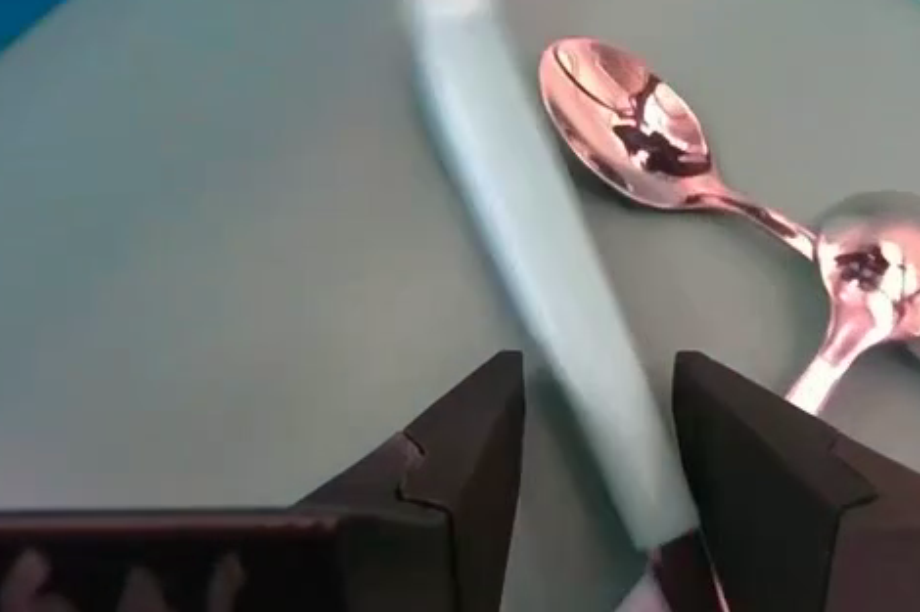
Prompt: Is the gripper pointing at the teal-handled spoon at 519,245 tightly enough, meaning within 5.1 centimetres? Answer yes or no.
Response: yes

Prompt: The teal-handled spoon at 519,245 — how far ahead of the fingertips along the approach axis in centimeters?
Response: ~0.8 centimetres

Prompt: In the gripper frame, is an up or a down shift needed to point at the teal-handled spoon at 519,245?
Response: up

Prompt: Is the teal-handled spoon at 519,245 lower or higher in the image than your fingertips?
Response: higher

